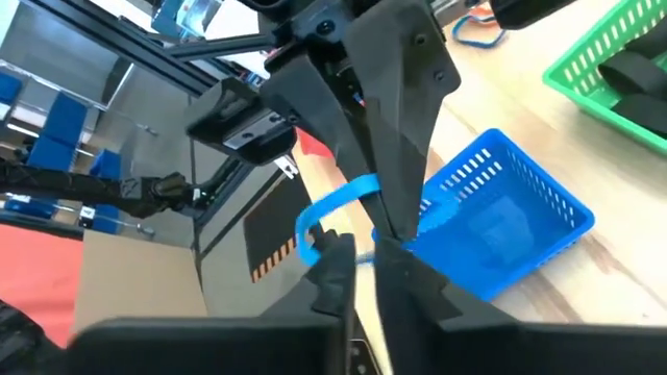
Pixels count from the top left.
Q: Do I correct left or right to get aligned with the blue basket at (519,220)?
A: The answer is right.
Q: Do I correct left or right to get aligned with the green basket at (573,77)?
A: The answer is right.
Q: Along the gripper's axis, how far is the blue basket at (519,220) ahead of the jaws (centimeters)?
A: 17.7 centimeters ahead.
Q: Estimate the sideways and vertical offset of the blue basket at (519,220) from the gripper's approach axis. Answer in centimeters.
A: Shift 15.6 centimeters to the right and 7.6 centimeters down.
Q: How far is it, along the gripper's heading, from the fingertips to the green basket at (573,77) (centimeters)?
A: 20.0 centimeters or so.
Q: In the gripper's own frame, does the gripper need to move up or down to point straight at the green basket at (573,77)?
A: Move the gripper up.
